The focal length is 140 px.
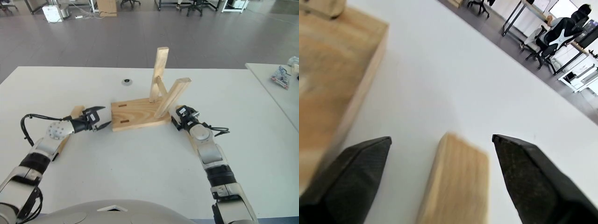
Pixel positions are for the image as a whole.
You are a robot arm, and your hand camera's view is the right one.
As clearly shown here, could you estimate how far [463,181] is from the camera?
0.325 ft

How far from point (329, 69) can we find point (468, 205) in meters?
0.142

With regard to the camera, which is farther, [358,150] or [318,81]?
[318,81]

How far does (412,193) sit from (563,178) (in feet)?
0.277

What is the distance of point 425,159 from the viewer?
11.4 centimetres

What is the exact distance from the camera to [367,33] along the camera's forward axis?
138 mm

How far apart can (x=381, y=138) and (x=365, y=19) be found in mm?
135

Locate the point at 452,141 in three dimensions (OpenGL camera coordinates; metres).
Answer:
(0.006, -0.013, -0.111)

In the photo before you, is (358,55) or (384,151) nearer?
(384,151)

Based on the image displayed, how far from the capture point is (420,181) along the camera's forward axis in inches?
4.09

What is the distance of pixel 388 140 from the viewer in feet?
0.293

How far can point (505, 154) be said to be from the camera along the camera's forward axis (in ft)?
0.273

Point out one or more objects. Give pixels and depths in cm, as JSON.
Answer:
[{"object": "loose leg", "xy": [456, 182], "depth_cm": 9.6}]

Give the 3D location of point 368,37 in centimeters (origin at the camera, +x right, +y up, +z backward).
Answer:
(-7.5, 8.4, -13.7)

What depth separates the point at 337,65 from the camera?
0.370 ft

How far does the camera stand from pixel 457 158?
105mm

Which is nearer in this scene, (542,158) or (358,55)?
(542,158)

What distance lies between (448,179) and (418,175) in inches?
0.95
